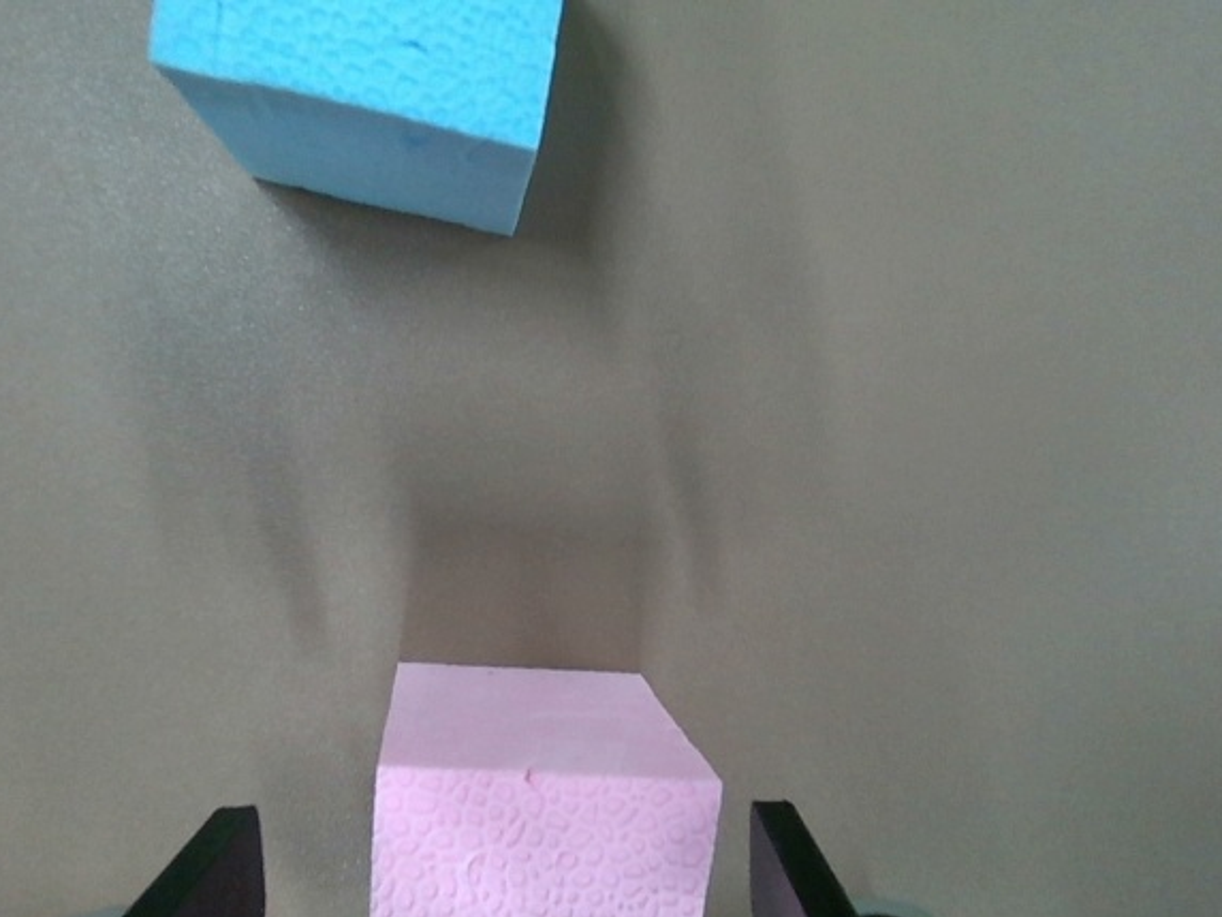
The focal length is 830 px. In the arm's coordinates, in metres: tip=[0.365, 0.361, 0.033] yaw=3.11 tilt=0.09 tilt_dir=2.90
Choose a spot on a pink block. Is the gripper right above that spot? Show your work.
Pink block: at (537, 856)
Where the gripper would land: (505, 817)
Gap right in the image ~ 0.004 m
Gap up in the image ~ 0.005 m (as if seen from straight overhead; perspective puts the point's pixel below the landing spot)
Image right, in the arm's axes = (cos(yaw), sin(yaw)) = (cos(3.11), sin(3.11)) = (-1.000, 0.032)
Image up, in the arm's axes = (-sin(yaw), cos(yaw)) = (-0.032, -1.000)
Move = gap right * image right + gap up * image up = 0.004 * (-1.000, 0.032) + 0.005 * (-0.032, -1.000) = (-0.004, -0.005) m
New position = tip + move = (0.365, 0.361) + (-0.004, -0.005) = (0.361, 0.356) m
Length of the move = sqrt((-0.004)**2 + (-0.005)**2) = 0.006 m
Lined up (within 0.02 m)? 0.006 < 0.02, so yes
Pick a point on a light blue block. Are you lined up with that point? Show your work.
Light blue block: at (362, 97)
Where the gripper would land: (505, 817)
Gap right in the image ~ -0.020 m
Gap up in the image ~ 0.128 m
Image right, in the arm's axes = (cos(yaw), sin(yaw)) = (cos(3.11), sin(3.11)) = (-1.000, 0.032)
Image up, in the arm's axes = (-sin(yaw), cos(yaw)) = (-0.032, -1.000)
Move = gap right * image right + gap up * image up = -0.020 * (-1.000, 0.032) + 0.128 * (-0.032, -1.000) = (0.016, -0.129) m
New position = tip + move = (0.365, 0.361) + (0.016, -0.129) = (0.381, 0.232) m
Length of the move = sqrt(0.016**2 + (-0.129)**2) = 0.130 m
Lined up (within 0.02 m)? 0.130 >= 0.02, so no
